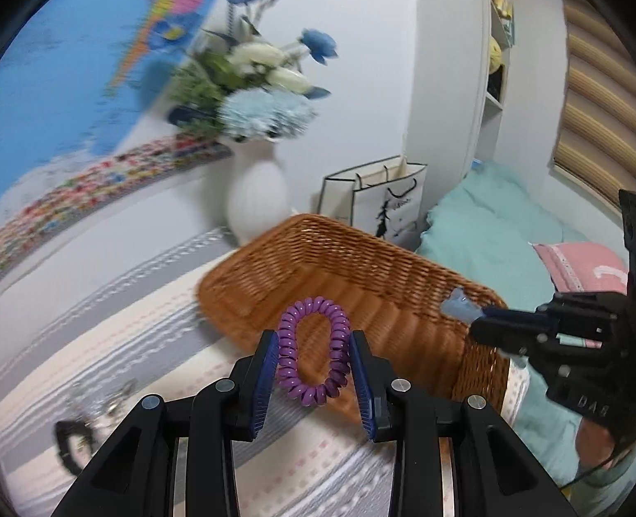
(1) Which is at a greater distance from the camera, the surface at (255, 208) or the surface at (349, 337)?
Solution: The farther one is the surface at (255, 208).
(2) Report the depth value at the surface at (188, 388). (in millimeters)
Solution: Depth: 205 millimetres.
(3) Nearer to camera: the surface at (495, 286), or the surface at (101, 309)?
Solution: Going with the surface at (101, 309).
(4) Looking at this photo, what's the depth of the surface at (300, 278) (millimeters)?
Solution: 313 millimetres.
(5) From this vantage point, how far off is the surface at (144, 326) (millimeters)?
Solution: That's 255 millimetres.
